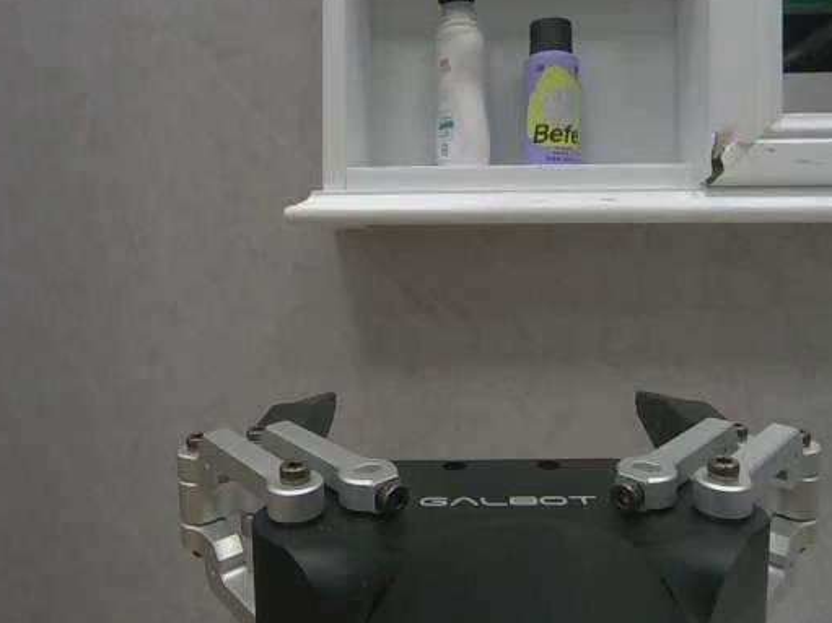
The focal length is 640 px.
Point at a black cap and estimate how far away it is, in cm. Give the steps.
Pixel: (551, 33)
Endpoints: (531, 36), (572, 34)
Span in pixels = sqrt((572 - 531)**2 + (36 - 34)**2) = 41 px
True span ~ 3.2 cm
Depth = focal length * true span / span in pixels = 640 * 3.2 / 41 = 50.0 cm
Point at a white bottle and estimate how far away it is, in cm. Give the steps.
Pixel: (463, 134)
Endpoints: (438, 77), (482, 77)
Span in pixels = 482 - 438 = 44 px
True span ~ 3.5 cm
Depth = focal length * true span / span in pixels = 640 * 3.5 / 44 = 50.9 cm
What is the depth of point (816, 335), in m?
0.538
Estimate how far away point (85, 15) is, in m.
0.605
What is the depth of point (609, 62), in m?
0.555
